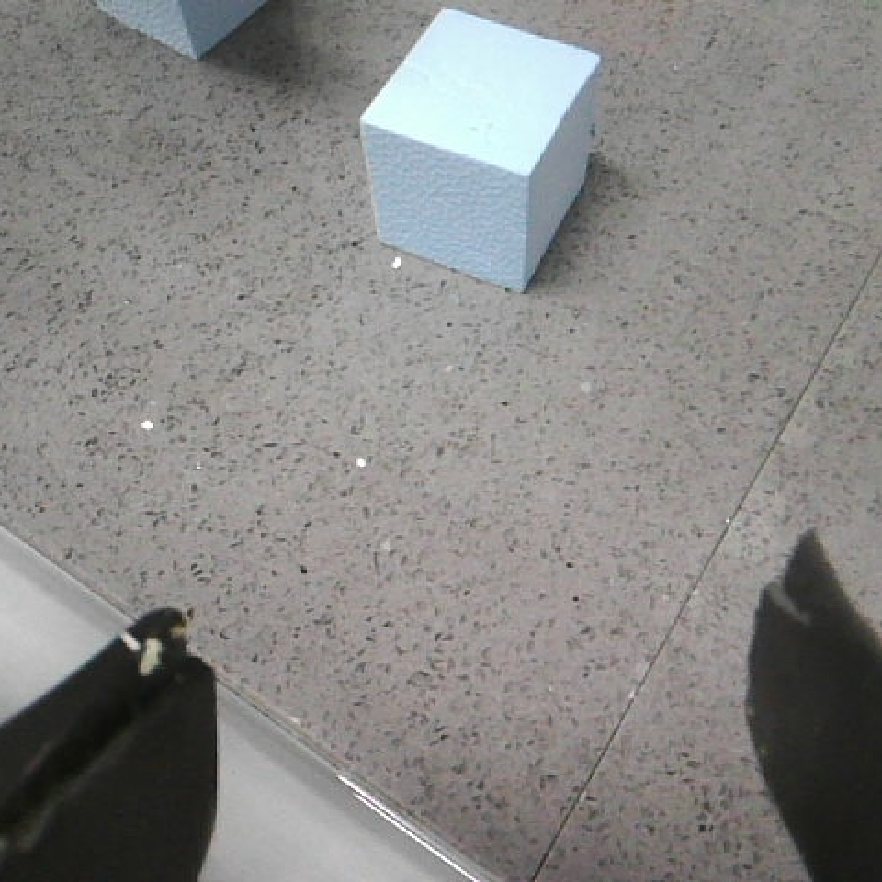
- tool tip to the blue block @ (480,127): 20.7 centimeters
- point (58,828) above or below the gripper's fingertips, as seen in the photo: below
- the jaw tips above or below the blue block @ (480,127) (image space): below
